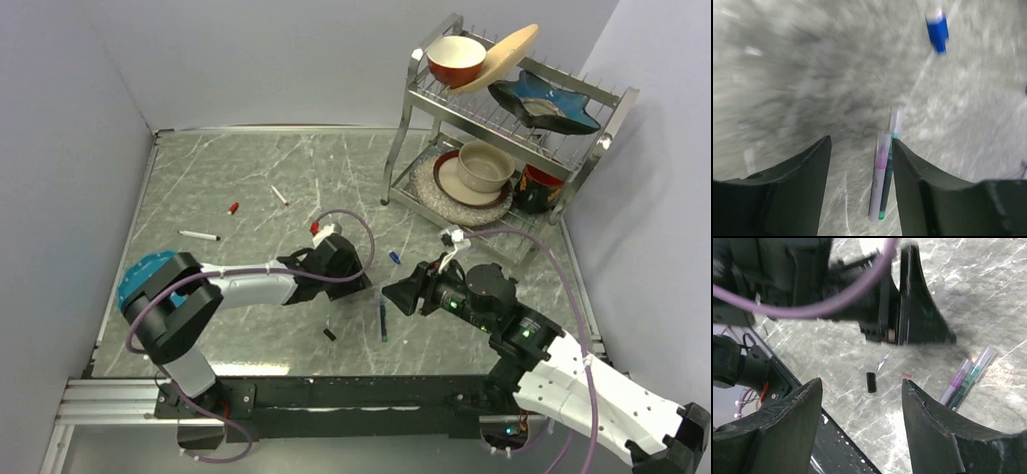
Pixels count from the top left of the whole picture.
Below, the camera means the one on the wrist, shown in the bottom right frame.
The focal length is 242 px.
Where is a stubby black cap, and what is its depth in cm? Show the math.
Location: (871, 382)
Endpoints: (871, 372), (871, 393)
Apparent span = 393 - 372 = 21 px
Physical span ≈ 3.2 cm
Distance from the camera = focal length · physical span / apparent span = 242 · 3.2 / 21 = 36.9 cm
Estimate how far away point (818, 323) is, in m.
0.49
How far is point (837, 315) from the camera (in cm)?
24.1
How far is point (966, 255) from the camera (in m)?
0.35
